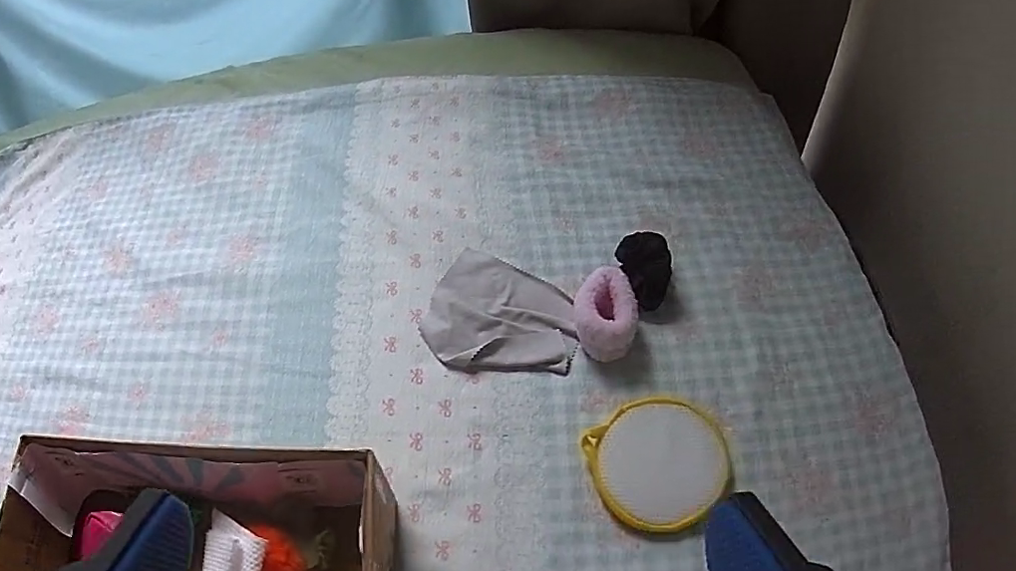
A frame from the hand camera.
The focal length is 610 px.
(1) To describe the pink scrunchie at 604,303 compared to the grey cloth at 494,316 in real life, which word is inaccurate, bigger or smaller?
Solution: Bigger
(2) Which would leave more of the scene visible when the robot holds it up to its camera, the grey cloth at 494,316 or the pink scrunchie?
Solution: The pink scrunchie
